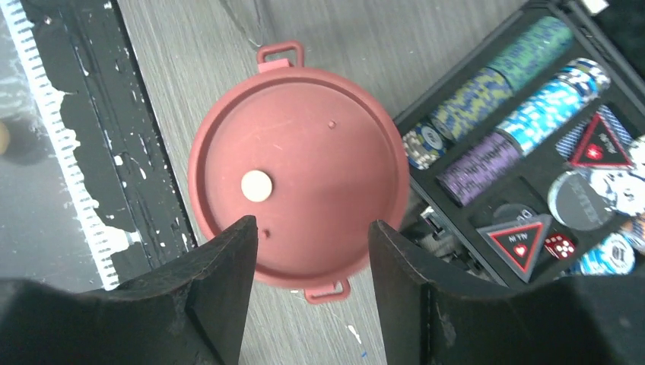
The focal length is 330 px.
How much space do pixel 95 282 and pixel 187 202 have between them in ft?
0.519

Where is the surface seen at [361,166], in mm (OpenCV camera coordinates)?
(29, -13, 219)

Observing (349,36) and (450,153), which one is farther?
(349,36)

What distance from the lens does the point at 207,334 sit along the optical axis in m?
0.082

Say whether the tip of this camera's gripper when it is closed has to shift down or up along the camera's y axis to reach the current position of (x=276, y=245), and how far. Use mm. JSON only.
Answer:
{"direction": "down", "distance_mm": 23}

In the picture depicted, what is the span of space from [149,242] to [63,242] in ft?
0.360

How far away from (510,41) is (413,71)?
0.096m

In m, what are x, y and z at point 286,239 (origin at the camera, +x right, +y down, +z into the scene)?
(-0.022, 0.037, 0.228)

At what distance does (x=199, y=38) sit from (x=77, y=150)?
0.654 ft

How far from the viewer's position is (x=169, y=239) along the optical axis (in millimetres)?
399

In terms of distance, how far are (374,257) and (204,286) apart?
0.072 meters

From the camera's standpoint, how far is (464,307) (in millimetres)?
53

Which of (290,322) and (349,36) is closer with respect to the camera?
(349,36)

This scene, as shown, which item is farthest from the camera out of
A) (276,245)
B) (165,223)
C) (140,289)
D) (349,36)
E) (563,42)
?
(165,223)

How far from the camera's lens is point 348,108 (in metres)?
0.216

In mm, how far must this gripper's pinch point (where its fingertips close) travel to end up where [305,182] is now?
77

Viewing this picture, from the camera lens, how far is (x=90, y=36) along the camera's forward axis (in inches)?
14.99

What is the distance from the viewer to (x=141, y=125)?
388 millimetres

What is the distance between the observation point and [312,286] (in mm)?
220

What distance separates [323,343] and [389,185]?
10.60 inches

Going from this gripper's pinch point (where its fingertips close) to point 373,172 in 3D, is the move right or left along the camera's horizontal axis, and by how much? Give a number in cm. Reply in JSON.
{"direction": "right", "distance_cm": 3.9}

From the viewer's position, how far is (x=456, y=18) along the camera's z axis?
35.7 centimetres

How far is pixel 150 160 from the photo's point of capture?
0.392 metres

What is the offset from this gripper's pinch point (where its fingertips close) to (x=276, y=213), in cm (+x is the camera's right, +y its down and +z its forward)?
(-2.6, 0.0, 7.7)

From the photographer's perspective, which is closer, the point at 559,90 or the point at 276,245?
the point at 276,245

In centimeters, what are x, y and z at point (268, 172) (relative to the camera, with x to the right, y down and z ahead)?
(-3.4, -0.9, 22.4)

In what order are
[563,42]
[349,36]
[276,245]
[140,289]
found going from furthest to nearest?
[349,36], [563,42], [276,245], [140,289]
